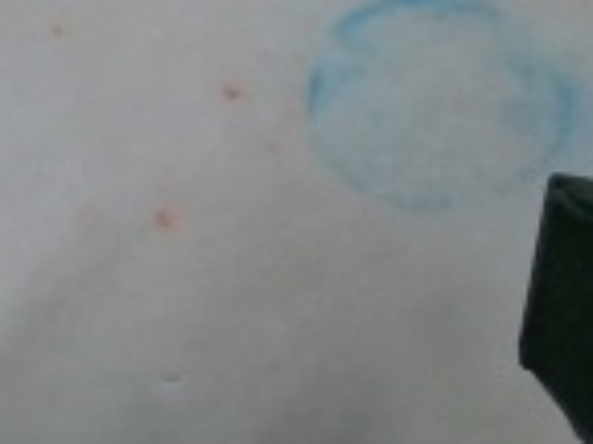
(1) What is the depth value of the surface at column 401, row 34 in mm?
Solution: approximately 174mm
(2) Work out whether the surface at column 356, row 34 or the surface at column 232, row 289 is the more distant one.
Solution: the surface at column 356, row 34
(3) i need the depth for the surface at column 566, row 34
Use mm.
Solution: approximately 170mm
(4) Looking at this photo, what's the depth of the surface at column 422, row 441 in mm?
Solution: approximately 134mm
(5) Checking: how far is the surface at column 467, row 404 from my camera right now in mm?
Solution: approximately 136mm
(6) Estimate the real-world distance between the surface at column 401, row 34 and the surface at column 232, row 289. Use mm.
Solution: approximately 60mm
